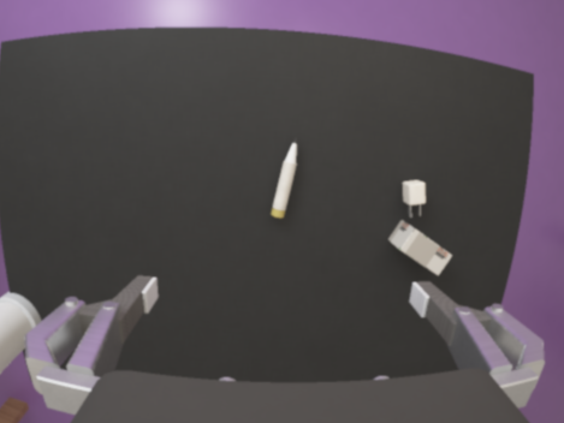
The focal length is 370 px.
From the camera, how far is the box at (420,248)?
around 16.2 in

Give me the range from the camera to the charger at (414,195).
around 16.3 in

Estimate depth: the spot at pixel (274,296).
around 18.2 in

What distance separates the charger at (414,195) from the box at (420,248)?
around 2.5 in

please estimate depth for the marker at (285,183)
around 16.3 in

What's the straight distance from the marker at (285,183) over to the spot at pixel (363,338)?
around 9.7 in

